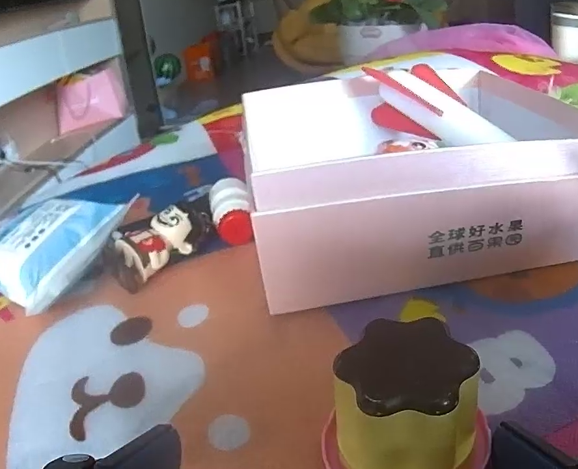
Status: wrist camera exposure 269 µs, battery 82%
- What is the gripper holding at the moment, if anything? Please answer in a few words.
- Nothing.
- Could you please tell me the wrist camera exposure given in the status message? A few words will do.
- 269 µs
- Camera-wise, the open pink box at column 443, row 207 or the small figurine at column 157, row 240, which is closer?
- The open pink box
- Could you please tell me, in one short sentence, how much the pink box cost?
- I can't tell the price of the pink box from the photo.
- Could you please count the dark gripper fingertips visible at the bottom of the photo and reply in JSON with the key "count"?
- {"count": 2}
